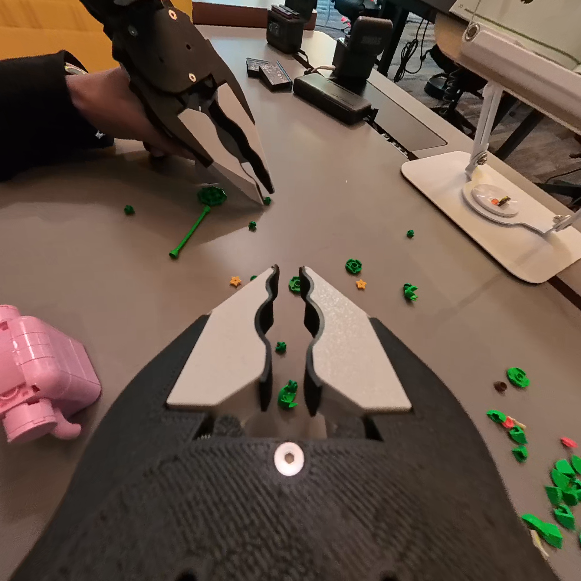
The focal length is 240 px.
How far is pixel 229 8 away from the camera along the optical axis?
1.809 feet

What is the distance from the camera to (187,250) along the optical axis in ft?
0.735

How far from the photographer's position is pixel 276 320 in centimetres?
20.1

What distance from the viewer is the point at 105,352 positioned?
16.9cm

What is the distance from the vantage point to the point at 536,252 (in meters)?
0.291

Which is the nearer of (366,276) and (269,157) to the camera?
(366,276)

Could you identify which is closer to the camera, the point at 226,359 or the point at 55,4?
the point at 226,359

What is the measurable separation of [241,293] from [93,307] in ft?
0.490

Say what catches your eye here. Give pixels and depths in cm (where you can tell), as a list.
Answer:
- pink lego build [41,371]: 11.7 cm
- charger [333,94]: 39.6 cm
- round green plate [295,284]

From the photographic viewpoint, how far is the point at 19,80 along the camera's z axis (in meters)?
0.201

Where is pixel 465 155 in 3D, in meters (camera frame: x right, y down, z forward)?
(0.283, -0.219, 0.394)

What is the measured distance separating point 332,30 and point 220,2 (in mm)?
3244

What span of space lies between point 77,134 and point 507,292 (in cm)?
46.5

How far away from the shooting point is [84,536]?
0.040 meters

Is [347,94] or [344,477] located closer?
[344,477]

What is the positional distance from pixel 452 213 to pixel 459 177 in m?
0.091

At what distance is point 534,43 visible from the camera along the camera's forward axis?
20.2cm

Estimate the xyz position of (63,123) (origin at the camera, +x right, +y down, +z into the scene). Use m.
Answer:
(-0.211, -0.156, 0.227)
